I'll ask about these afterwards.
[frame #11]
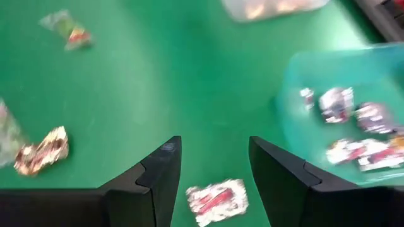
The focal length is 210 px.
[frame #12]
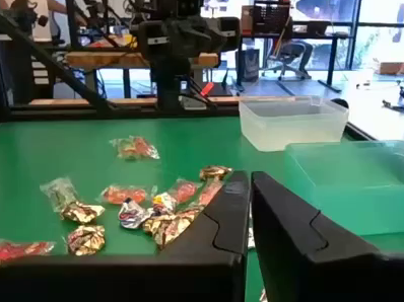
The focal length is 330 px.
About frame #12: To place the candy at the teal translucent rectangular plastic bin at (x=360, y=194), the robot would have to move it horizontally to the right in the image.
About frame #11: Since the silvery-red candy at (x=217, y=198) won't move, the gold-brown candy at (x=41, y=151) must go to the right in the image to meet it.
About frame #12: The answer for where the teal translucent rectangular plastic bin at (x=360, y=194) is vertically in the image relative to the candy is up.
